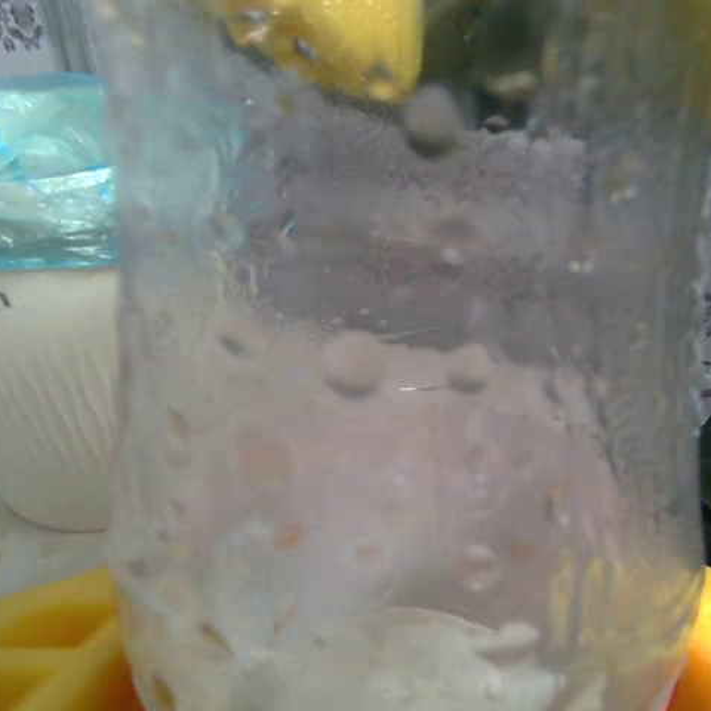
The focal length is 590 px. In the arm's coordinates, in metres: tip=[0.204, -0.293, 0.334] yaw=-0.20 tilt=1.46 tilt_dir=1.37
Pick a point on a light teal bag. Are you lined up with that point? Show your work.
Light teal bag: pixel (17, 181)
Where the gripper would land, going straight down: below the picture
Gap right in the picture ≈ -0.209 m
Gap up in the picture ≈ 0.244 m
Picture right, in the arm's axes = (cos(yaw), sin(yaw)) = (cos(-0.20), sin(-0.20)) = (0.980, -0.199)
Picture up, in the arm's axes = (-sin(yaw), cos(yaw)) = (0.199, 0.980)
Move = gap right × picture right + gap up × picture up = -0.209 × (0.980, -0.199) + 0.244 × (0.199, 0.980) = (-0.156, 0.281) m
Target = tip + move = (0.204, -0.293) + (-0.156, 0.281) = (0.048, -0.012) m
Length of the move = √((-0.156)² + 0.281²) = 0.321 m
Lined up (within 0.02 m)? 0.321 ≥ 0.02, so no
